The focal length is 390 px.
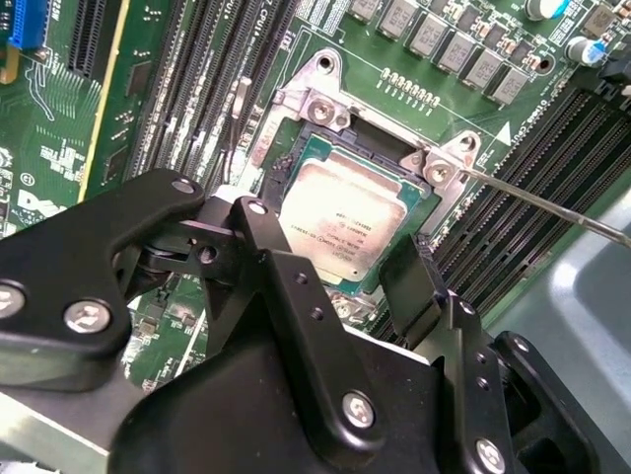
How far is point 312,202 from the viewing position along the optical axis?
0.14 m

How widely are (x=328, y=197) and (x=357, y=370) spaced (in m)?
0.08

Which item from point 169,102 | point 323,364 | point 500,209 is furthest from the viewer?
point 500,209

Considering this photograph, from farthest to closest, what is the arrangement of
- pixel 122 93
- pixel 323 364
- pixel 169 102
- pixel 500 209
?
pixel 500 209 → pixel 169 102 → pixel 122 93 → pixel 323 364

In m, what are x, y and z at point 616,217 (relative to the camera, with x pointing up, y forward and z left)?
(0.006, 0.147, -0.115)

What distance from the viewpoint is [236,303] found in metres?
0.10

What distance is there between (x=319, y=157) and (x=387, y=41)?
42 mm

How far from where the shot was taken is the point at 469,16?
117 millimetres

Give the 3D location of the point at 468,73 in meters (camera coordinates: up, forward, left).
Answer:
(0.050, 0.120, -0.048)

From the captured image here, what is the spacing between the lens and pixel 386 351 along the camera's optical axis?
0.294 feet

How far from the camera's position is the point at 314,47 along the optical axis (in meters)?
0.12

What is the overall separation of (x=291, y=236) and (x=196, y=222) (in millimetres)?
50

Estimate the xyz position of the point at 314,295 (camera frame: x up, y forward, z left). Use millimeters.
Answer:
(-13, 84, 0)

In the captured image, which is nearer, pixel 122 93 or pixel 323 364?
pixel 323 364

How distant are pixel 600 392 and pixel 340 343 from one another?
0.11 meters

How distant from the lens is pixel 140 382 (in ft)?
0.67

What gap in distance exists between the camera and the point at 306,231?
147mm

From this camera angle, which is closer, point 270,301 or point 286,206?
point 270,301

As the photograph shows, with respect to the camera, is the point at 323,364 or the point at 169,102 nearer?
the point at 323,364

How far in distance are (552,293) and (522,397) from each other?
0.236 feet

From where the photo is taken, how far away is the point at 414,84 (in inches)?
5.01

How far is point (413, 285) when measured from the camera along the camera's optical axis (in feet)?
0.45

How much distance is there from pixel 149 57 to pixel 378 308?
129 millimetres
